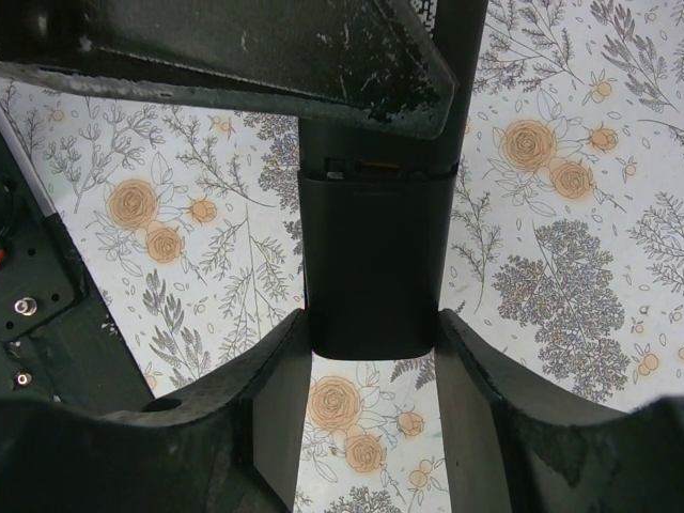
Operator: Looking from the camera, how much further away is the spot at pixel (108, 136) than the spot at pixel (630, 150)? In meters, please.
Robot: 0.050 m
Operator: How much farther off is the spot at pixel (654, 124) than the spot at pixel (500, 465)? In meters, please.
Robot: 0.257 m
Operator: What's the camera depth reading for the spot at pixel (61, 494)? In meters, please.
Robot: 0.038 m
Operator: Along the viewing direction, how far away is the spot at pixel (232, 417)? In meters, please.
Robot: 0.071 m
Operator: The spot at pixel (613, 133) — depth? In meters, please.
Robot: 0.326 m
